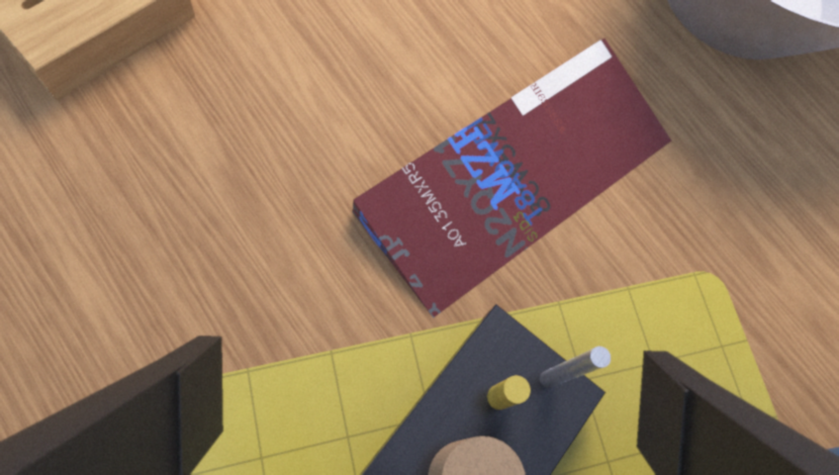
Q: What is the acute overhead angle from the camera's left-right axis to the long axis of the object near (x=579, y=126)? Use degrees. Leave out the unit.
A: 38
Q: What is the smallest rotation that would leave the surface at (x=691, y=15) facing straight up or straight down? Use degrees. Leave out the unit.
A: 61
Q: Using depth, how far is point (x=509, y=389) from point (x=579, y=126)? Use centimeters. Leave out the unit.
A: 12.9
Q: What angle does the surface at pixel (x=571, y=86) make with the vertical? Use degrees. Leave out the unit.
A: 76
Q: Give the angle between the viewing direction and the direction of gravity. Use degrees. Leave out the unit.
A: 21
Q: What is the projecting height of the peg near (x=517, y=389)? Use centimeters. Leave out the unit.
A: 2.3
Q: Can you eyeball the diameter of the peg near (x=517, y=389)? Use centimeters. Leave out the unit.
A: 0.8
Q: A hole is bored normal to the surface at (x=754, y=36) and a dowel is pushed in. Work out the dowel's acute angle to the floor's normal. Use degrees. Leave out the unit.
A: 63
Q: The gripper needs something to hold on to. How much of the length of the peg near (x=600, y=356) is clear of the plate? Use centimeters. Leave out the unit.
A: 4.8
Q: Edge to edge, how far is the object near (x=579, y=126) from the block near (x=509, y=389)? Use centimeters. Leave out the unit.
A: 1.1
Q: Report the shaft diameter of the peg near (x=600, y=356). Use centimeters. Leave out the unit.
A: 0.6
